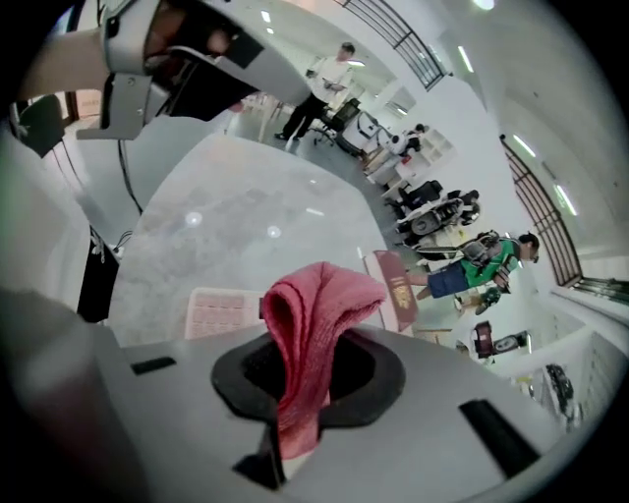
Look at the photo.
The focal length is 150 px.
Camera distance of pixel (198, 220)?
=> 8.7 inches
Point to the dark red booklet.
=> (399, 290)
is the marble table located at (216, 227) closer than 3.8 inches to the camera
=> No
